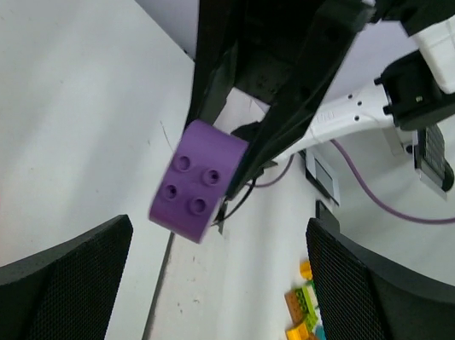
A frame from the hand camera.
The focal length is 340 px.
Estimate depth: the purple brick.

6.5 inches.

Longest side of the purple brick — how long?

2.2 inches.

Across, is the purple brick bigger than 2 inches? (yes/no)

No.

